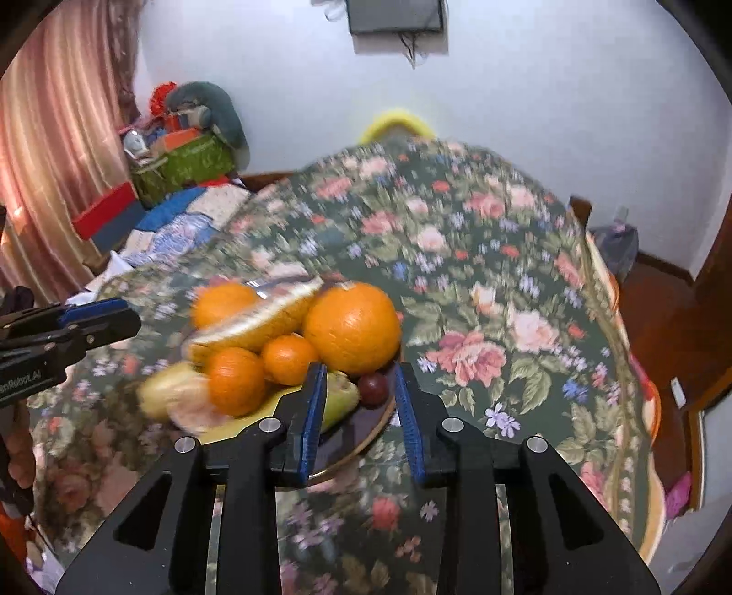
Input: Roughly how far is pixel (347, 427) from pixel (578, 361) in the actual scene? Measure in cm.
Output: 19.8cm
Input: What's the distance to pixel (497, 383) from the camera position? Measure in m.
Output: 0.181m
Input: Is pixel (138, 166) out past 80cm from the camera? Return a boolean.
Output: true
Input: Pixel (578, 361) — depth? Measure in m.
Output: 0.184m
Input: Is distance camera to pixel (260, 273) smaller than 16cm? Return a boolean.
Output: false
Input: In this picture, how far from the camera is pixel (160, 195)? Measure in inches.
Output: 48.9in
